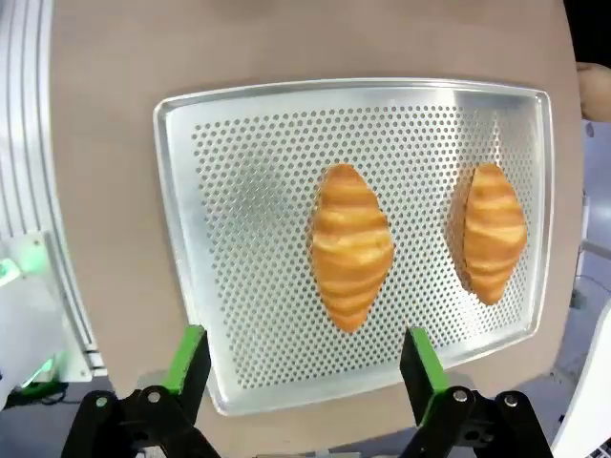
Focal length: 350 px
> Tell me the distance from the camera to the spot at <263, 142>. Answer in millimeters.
283
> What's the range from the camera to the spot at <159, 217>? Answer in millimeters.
281
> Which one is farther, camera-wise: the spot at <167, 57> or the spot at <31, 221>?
spot at <31, 221>
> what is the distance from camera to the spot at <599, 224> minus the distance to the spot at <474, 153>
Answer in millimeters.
1167
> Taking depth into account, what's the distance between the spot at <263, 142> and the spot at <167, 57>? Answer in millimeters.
114
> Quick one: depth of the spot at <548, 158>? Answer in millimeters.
321
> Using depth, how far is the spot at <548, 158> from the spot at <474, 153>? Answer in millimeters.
110
